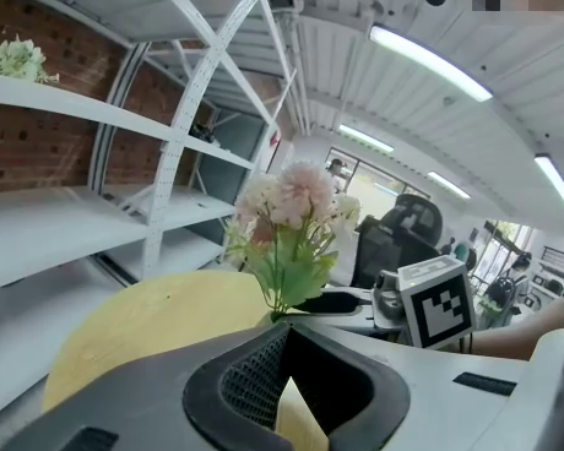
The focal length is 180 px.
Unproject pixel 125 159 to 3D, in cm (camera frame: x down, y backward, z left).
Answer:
(-46.2, -103.5, 107.8)

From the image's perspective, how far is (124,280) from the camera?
3.063ft

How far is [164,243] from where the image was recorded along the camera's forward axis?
4.592 ft

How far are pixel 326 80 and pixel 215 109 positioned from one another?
7.026 ft

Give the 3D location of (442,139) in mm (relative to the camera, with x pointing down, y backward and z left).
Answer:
(-1550, -2482, -2785)

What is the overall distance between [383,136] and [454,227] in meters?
3.578

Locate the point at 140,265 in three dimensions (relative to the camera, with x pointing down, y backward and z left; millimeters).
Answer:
(252, -1028, 923)

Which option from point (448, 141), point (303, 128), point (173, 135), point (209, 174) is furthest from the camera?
point (303, 128)

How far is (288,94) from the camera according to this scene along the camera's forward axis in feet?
9.824

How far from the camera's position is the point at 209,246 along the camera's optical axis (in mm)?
1682

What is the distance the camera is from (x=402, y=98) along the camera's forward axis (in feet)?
7.092

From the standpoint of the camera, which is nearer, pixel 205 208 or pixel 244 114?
pixel 205 208

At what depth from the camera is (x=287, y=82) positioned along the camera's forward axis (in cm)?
141.1

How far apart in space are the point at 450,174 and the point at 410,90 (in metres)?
2.522

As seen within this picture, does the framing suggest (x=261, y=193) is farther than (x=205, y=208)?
No

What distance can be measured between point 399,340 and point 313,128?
5.268 meters

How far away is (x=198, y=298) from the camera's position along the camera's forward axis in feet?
1.122

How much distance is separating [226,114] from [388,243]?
1759 millimetres

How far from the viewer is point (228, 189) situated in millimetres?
1745

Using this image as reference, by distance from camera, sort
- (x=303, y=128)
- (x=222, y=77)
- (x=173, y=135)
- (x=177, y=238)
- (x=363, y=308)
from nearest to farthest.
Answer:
(x=363, y=308)
(x=173, y=135)
(x=222, y=77)
(x=177, y=238)
(x=303, y=128)

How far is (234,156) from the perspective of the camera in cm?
123.7

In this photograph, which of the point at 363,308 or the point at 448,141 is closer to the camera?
the point at 363,308

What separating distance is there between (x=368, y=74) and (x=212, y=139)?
8.027 feet
